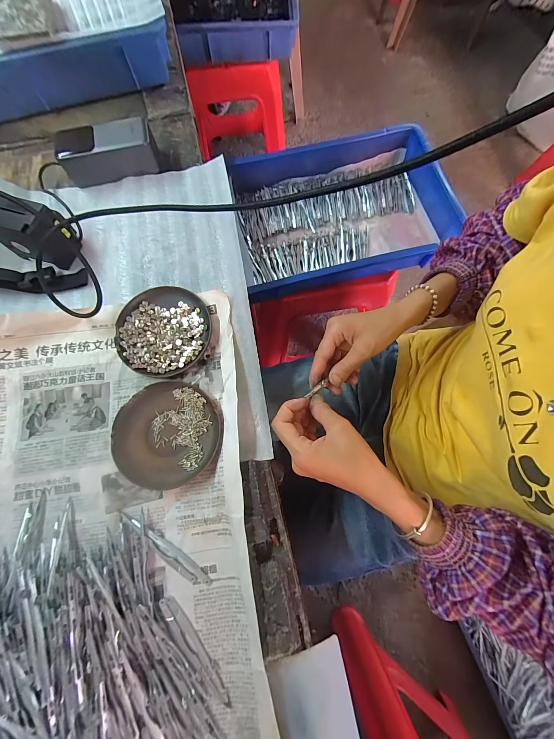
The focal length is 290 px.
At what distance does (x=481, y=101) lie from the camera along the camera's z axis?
4.349 ft

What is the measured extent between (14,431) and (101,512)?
14.3cm

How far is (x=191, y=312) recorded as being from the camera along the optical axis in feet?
1.230

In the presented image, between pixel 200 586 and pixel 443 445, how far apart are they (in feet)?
1.047

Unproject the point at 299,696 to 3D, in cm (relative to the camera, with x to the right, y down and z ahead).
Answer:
(2.1, 30.8, 27.6)

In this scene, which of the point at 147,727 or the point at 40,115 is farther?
the point at 40,115

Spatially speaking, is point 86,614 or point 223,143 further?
point 223,143

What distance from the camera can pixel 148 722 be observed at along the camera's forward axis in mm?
266

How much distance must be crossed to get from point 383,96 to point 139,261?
1.565 metres

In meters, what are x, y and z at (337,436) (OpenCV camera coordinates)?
(0.059, 0.065, 0.286)

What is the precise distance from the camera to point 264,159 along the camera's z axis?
0.562m

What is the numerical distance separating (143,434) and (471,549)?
0.349 metres

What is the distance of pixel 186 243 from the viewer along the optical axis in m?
0.414

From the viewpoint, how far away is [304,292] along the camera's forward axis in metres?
0.569

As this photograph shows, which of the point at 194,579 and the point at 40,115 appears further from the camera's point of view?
the point at 40,115

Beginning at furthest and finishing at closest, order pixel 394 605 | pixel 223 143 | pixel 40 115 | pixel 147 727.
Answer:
pixel 223 143, pixel 394 605, pixel 40 115, pixel 147 727

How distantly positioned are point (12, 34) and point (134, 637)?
0.728 metres

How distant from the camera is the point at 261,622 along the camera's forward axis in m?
0.282

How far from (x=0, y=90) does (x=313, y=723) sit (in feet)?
2.835

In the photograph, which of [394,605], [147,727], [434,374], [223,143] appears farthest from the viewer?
[223,143]

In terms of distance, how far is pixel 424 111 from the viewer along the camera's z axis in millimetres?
1333

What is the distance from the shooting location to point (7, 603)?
284 millimetres

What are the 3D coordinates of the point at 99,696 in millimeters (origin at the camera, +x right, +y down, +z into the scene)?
(-156, 286, 257)
